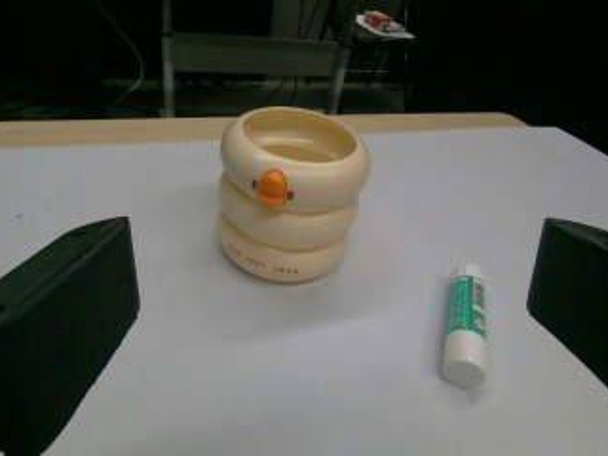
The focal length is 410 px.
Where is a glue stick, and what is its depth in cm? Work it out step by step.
Position in the image: (464, 341)
Edge pixels: (447, 325), (485, 325)
Size in pixels = 485 − 447 = 38 px
Actual size ≈ 2.5 cm
Depth = focal length × actual size / size in pixels = 410 × 2.5 / 38 = 27.0 cm
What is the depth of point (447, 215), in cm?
41.4
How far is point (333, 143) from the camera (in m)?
0.31
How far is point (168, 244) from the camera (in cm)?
31.8
